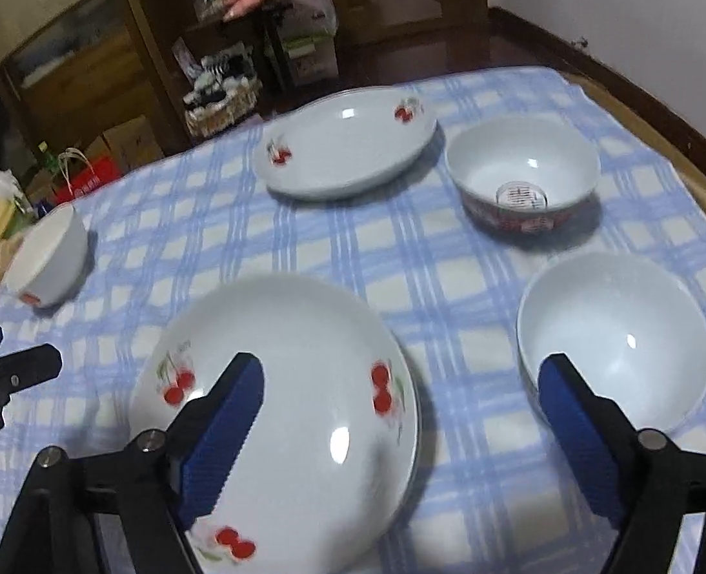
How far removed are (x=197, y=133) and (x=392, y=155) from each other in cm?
114.6

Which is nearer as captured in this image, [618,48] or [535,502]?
[535,502]

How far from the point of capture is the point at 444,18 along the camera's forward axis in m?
1.684

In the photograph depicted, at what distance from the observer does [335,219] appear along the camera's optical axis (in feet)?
1.073

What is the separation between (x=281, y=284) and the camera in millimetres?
249

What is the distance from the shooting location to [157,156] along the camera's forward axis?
1.229m

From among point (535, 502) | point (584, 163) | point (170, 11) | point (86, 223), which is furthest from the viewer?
point (170, 11)

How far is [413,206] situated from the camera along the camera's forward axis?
31.3cm

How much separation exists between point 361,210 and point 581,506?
0.878 ft

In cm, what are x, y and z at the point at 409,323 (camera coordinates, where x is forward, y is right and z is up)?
(25.0, 3.5, -2.3)

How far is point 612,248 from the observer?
24.3cm

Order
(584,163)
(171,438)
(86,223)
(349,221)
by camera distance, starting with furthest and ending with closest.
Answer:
(86,223)
(349,221)
(584,163)
(171,438)

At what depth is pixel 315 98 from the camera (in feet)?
4.764

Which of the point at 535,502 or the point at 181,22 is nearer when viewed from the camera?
the point at 535,502

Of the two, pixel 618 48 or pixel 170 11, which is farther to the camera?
pixel 170 11

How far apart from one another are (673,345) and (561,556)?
130 millimetres

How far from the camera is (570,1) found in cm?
106.7

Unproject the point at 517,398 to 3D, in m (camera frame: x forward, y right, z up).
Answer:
(0.205, 0.090, -0.064)

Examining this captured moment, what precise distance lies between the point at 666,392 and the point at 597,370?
46 mm

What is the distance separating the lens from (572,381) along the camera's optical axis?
86mm

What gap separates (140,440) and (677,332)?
0.242 m

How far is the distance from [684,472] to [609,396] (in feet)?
0.533

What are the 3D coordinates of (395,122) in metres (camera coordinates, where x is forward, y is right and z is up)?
(0.397, 0.043, 0.175)
